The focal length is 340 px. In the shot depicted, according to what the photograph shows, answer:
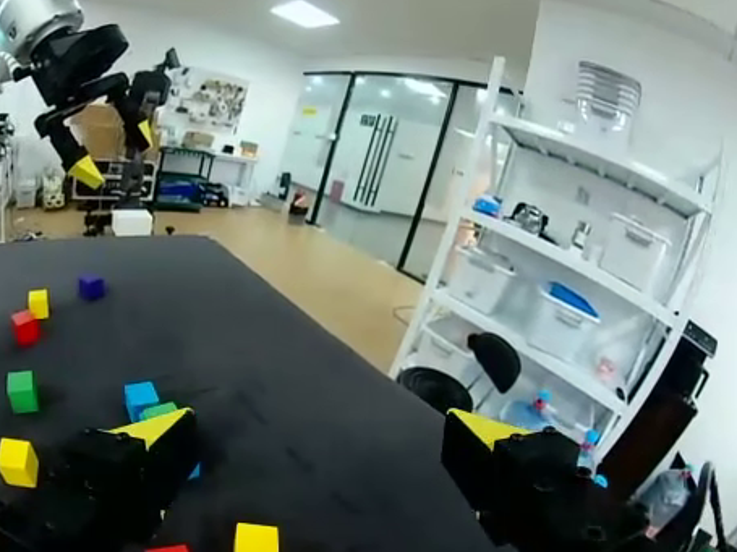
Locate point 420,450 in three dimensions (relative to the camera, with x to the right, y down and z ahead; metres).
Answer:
(0.065, 0.203, 0.362)

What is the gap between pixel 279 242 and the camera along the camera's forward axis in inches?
133.57

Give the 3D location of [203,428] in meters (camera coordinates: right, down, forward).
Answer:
(-0.161, 0.151, 0.287)

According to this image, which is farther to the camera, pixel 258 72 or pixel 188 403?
pixel 258 72

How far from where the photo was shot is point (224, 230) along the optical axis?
3249 millimetres

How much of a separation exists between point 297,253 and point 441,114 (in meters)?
2.070

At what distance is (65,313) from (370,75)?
418.9cm

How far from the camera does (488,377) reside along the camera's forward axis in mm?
1284

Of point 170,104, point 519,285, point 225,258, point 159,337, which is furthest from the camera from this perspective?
point 170,104

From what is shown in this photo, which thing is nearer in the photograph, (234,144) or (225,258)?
(225,258)

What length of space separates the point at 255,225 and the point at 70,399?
364.1 cm

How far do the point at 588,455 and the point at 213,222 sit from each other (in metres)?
3.685

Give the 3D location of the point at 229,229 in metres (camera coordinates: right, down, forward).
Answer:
(-1.438, -0.504, 3.342)

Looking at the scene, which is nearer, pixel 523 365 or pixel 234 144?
pixel 523 365

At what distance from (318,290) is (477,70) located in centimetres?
265.9

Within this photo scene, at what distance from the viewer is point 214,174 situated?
3834 mm

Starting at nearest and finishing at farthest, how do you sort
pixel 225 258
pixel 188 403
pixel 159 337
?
pixel 188 403, pixel 159 337, pixel 225 258

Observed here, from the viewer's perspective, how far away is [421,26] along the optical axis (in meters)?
2.778

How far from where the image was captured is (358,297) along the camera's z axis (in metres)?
2.763

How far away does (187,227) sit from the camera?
9.906 ft

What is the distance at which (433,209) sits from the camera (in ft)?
11.430

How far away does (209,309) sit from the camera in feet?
1.635

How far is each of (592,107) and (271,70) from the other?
4.133 meters
